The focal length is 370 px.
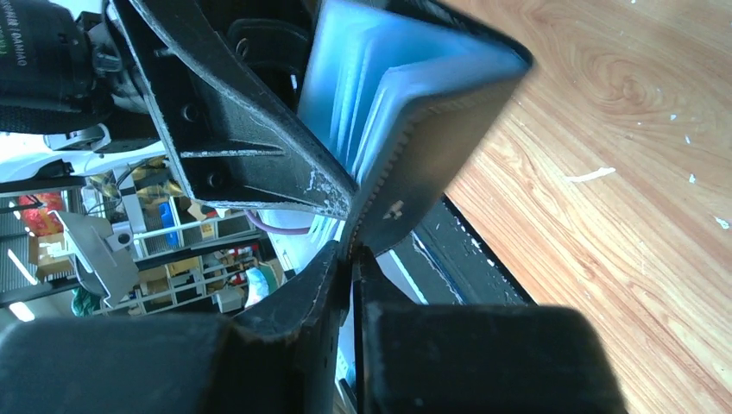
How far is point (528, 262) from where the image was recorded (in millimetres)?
301

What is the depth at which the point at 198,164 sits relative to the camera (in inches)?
6.00

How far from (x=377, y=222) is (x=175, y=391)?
95mm

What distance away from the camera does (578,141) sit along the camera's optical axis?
24.6 centimetres

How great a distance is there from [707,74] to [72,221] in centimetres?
85.9

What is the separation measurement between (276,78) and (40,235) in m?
4.857

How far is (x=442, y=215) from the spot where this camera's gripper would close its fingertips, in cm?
24.7

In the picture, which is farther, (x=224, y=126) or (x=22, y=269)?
(x=22, y=269)

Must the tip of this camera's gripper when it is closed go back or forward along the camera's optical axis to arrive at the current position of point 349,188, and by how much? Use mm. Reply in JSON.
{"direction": "back", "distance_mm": 30}

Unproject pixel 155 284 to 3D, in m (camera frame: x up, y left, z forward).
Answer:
(-0.881, 2.294, 4.086)

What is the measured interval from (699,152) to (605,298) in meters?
0.110

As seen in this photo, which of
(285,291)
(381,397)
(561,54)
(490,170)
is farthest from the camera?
(490,170)

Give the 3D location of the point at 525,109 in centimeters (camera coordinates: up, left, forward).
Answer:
(7.1, -12.2, 27.5)

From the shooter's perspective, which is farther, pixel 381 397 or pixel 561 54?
pixel 561 54

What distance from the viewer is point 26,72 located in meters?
0.163

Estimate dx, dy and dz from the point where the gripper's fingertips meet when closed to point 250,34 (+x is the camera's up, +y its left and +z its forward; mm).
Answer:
(94, 44, 16)

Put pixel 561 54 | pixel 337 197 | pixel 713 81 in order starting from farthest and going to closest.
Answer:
pixel 561 54 → pixel 713 81 → pixel 337 197

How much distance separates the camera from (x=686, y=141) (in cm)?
19.6

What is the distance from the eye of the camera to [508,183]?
301 mm

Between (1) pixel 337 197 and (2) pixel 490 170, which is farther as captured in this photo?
(2) pixel 490 170

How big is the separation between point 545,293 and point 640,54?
179 millimetres

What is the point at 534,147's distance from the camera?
0.274 meters

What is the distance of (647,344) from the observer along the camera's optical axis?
23.5 centimetres

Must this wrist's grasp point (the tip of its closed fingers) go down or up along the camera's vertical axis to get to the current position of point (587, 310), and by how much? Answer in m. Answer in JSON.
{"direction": "down", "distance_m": 0.058}

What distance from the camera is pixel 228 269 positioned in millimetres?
5041

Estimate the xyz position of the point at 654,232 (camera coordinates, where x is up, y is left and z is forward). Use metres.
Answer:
(-0.016, -0.174, 0.218)

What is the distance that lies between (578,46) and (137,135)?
0.946 ft
